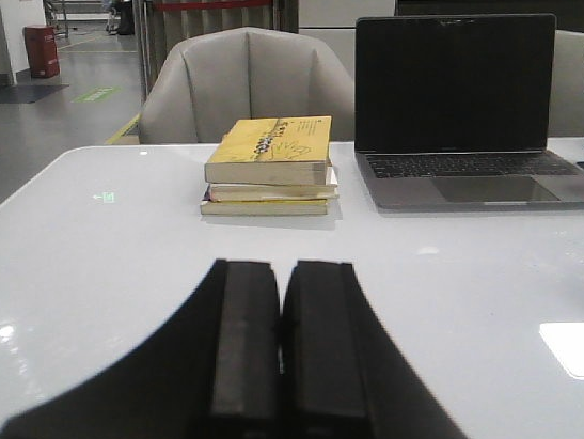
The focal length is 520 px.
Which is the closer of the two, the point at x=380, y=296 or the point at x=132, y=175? The point at x=380, y=296.
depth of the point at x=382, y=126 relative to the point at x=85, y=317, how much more It's 35.8 cm deeper.
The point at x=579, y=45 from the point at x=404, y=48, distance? The distance is about 51.7 cm.
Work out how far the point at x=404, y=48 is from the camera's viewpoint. About 77.8 cm from the camera.
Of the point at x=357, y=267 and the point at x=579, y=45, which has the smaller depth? The point at x=357, y=267 is closest.
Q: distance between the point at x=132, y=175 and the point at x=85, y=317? Around 35.0 cm.
